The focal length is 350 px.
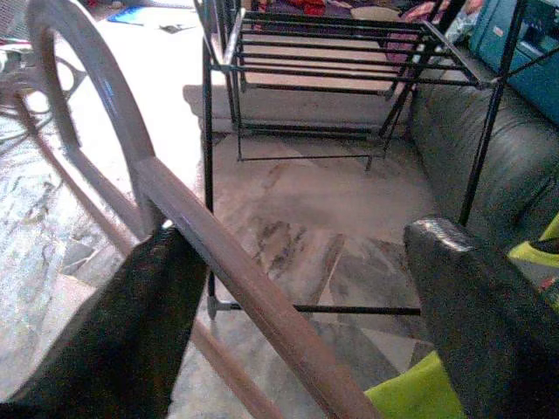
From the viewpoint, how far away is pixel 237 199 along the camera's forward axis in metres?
1.078

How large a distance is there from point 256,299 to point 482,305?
0.147ft

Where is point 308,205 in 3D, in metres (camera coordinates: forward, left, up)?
(1.075, -0.088, 0.004)

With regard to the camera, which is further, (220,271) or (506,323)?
(220,271)

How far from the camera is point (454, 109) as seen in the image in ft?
3.106

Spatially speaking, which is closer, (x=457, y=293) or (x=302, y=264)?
(x=457, y=293)

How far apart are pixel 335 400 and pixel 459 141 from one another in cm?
97.9

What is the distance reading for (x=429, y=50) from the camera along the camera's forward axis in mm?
907

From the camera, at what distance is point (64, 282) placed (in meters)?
0.840

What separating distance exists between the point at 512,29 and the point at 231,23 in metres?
0.610

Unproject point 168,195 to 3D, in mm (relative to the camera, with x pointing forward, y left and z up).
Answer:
(87, 28, 3)

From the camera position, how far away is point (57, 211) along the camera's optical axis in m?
1.001

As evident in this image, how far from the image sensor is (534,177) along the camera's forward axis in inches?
26.37

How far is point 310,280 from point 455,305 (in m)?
0.826

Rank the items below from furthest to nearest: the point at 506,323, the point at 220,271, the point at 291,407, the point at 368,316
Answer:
the point at 368,316 → the point at 291,407 → the point at 220,271 → the point at 506,323

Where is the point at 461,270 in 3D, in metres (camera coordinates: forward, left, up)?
(0.072, -0.037, -0.013)

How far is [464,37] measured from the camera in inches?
40.35

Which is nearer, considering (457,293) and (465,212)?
(457,293)

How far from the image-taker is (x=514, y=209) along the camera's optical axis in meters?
0.723

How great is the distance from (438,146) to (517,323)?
3.633 feet

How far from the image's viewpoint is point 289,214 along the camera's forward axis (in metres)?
1.043

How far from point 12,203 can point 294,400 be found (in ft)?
3.099

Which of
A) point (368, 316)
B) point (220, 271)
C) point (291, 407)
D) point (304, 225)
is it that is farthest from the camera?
point (304, 225)
